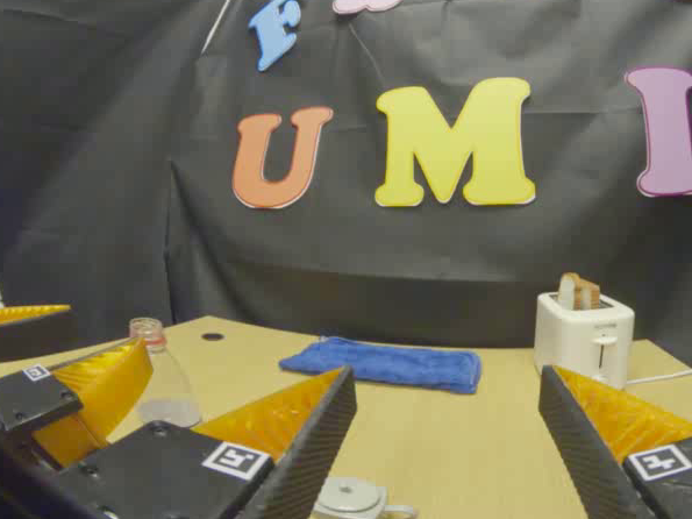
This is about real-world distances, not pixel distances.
Please determine how far apart the spot at pixel (321, 51) and the spot at pixel (539, 139) are. Use a full sentence.
Measured in 3D, the distance from the spot at pixel (321, 51) to the spot at pixel (539, 139) is 68.0 cm.
Say the depth of the spot at pixel (321, 51). Use a full sentence.
The camera sees the spot at pixel (321, 51) at a depth of 90.9 cm.
The spot at pixel (264, 343) is how far from the camera? Use a full sentence.
Looking through the camera, the spot at pixel (264, 343) is about 82.6 cm away.
In terms of depth, which comes first from the camera: the spot at pixel (372, 154) or the spot at pixel (539, 139)? Use a full sentence.
Checking the spot at pixel (372, 154) against the spot at pixel (539, 139), the one with less depth is the spot at pixel (539, 139).
Find the distance between the spot at pixel (529, 312) and the camera. Use a full sentence.
From the viewpoint of this photo, the spot at pixel (529, 312) is 70.0 cm away.
